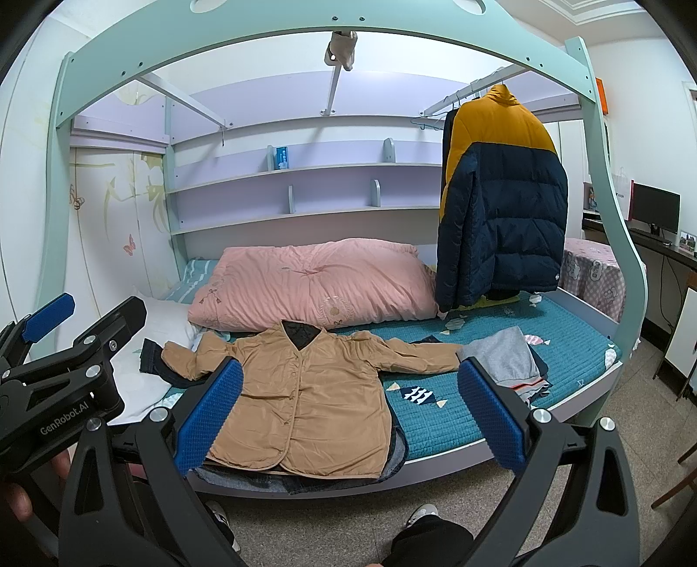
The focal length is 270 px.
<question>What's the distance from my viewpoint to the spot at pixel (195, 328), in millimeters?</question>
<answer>913 millimeters.</answer>
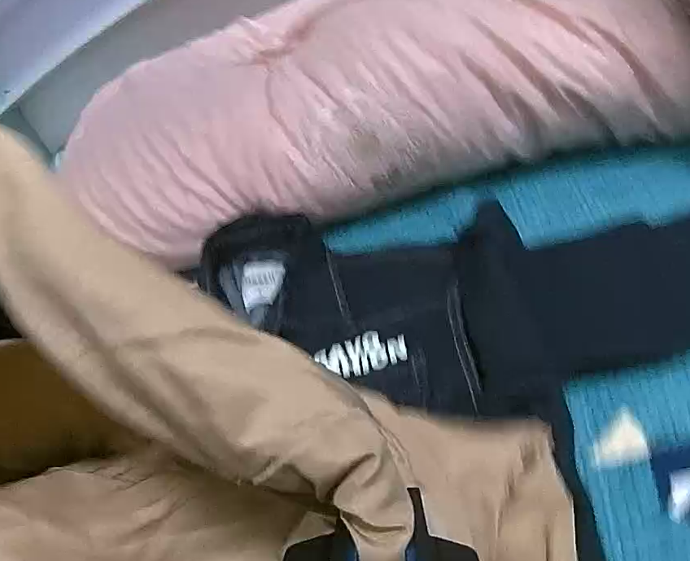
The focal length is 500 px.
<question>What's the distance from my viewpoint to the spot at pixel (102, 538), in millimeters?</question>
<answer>194 millimeters.</answer>
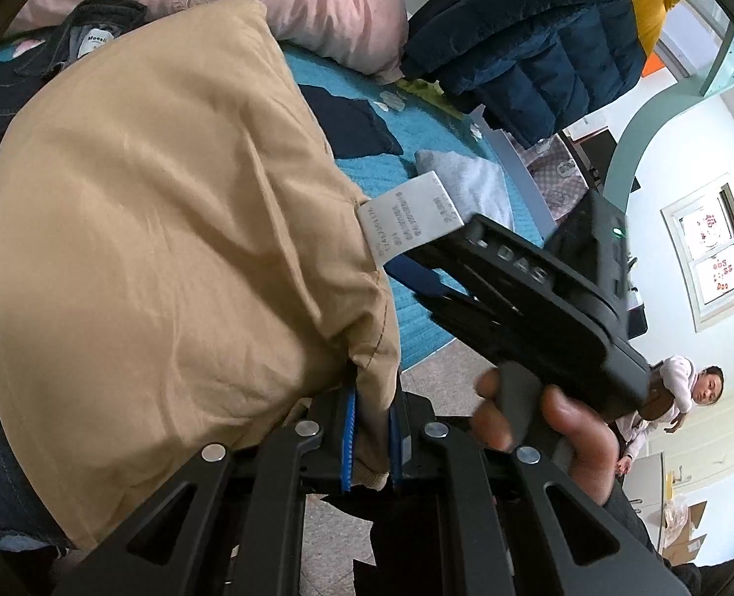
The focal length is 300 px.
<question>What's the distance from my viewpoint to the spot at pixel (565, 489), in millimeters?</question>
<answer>49 millimeters.</answer>
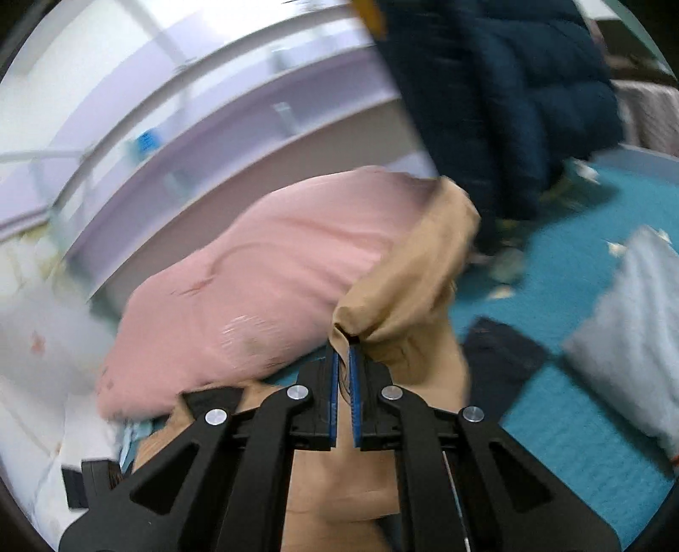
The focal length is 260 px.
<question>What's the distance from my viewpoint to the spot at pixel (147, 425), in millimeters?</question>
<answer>446 millimeters.</answer>
